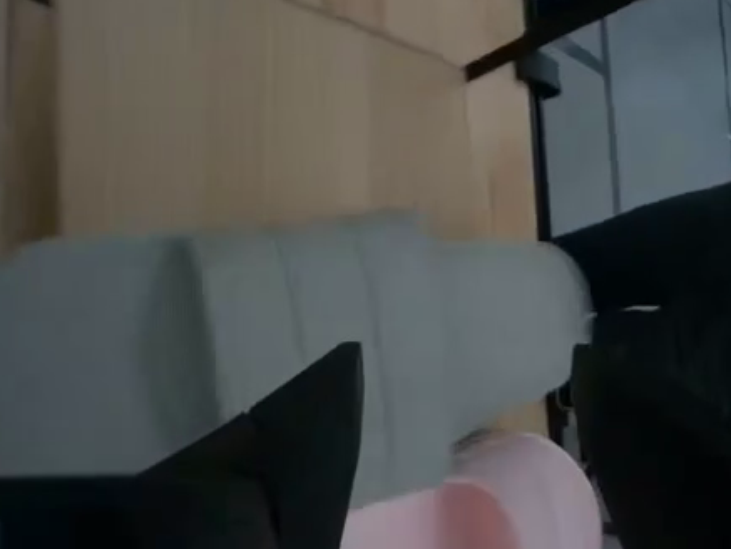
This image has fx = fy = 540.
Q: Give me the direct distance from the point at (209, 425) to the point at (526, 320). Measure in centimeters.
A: 16.9 cm.
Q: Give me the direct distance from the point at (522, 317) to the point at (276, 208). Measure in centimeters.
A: 13.1 cm.
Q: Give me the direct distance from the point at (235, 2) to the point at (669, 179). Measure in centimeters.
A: 277.9 cm.
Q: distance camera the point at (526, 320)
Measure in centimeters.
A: 26.6 cm.
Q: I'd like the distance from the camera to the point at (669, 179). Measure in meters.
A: 2.502 m.
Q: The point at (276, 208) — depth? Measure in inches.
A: 8.6 in.
